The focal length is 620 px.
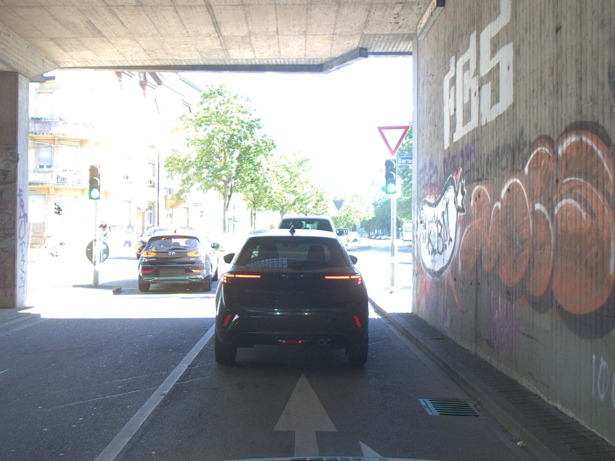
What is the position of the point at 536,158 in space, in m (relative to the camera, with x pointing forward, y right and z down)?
(5.77, 2.13, -0.64)

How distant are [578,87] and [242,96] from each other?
52318 mm

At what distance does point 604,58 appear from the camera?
4.51m

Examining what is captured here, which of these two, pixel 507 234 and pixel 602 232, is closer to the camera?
pixel 602 232

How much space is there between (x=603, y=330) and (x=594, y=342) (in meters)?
0.15

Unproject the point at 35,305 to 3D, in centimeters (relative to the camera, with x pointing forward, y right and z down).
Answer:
(1148, -503, 133)

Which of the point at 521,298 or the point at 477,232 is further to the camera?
the point at 477,232

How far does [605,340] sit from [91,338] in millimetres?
6724

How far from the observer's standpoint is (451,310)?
878 centimetres

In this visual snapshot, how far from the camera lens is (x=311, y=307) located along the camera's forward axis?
6.48m

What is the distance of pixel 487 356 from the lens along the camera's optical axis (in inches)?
285

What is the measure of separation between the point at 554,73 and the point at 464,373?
310cm

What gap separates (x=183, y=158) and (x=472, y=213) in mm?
46489

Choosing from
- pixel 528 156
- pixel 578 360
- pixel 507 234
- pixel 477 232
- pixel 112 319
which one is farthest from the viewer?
pixel 112 319

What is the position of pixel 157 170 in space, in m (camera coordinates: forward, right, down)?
(56.11, -13.54, -5.18)

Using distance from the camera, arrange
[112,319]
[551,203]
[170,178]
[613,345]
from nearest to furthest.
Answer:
[613,345] < [551,203] < [112,319] < [170,178]

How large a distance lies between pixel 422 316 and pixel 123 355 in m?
5.28

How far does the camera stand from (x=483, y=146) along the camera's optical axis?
735 cm

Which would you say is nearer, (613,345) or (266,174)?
(613,345)

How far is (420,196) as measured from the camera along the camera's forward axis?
11010 millimetres

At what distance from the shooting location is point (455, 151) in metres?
8.71

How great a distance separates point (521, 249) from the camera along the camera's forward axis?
6137mm

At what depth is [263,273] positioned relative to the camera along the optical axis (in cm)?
645
